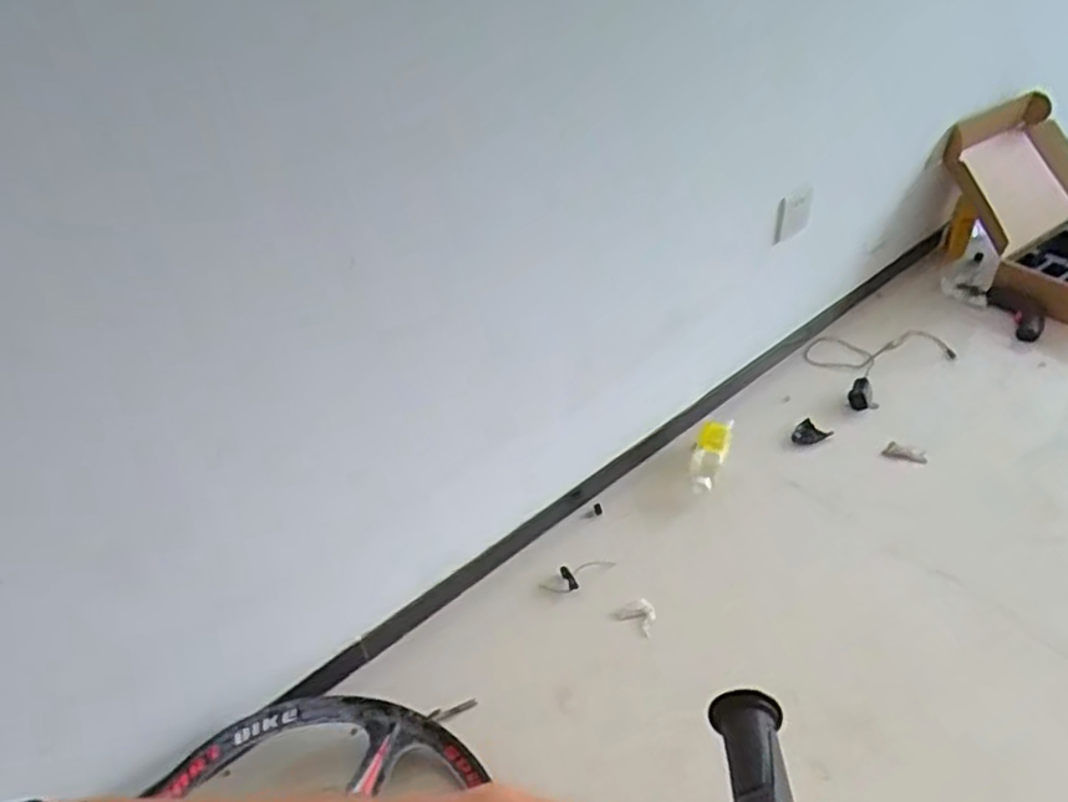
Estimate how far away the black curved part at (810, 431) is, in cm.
137.2
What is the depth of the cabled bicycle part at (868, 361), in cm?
152.4
